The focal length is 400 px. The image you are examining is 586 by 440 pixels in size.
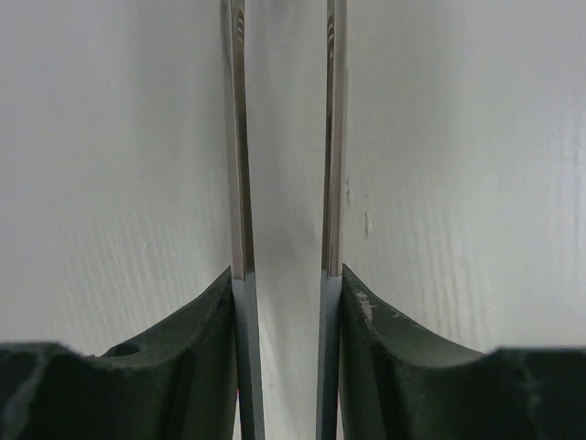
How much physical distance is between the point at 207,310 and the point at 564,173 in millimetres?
155

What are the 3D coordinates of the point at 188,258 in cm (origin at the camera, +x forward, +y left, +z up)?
(17.0, 4.5, -1.7)

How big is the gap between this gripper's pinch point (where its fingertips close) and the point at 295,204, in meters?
0.031

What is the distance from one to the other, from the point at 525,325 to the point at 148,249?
17.1 cm

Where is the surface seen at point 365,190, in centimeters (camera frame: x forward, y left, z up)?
(16.5, -3.0, 1.2)

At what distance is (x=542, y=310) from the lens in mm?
177

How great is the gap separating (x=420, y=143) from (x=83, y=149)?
5.43 inches

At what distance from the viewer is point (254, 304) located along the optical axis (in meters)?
0.175

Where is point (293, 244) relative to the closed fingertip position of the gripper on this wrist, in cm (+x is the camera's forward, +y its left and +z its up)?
(2.1, -0.2, 0.9)

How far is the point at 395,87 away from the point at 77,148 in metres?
0.131

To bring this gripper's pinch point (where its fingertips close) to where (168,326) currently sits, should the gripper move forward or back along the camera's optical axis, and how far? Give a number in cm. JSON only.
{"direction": "back", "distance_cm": 6.2}

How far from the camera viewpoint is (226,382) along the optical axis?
0.098m

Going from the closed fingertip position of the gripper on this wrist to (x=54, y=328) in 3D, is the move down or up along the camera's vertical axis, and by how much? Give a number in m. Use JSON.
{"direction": "down", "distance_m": 0.030}

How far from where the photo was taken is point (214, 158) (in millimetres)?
160

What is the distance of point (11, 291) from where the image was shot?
176 millimetres

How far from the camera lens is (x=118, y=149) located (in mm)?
161

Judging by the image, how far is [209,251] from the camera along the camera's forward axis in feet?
0.555

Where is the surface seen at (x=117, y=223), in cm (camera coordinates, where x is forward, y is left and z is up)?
(16.8, 7.5, -0.1)

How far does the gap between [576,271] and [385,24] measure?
0.134 m

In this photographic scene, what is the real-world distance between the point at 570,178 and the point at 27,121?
0.740ft

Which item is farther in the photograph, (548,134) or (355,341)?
(548,134)

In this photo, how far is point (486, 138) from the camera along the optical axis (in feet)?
0.527

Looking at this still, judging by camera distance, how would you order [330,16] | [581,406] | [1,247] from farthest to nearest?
[1,247] → [330,16] → [581,406]

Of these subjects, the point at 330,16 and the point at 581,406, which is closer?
the point at 581,406

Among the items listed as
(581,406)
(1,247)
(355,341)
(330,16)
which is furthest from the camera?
(1,247)

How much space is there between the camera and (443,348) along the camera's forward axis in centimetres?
7.3

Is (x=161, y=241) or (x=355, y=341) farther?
(x=161, y=241)
